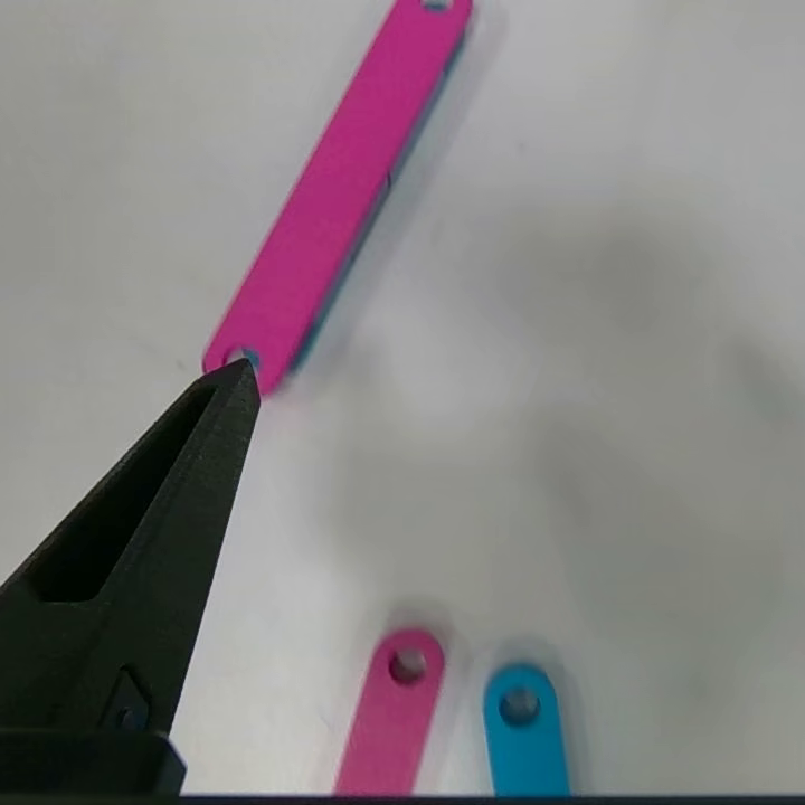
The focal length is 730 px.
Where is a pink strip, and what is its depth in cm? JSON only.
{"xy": [277, 303], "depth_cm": 18.0}
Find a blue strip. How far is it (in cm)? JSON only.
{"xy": [521, 728], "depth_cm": 17.1}
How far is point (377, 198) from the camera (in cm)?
19.1
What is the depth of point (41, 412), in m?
0.19
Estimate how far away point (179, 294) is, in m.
0.19
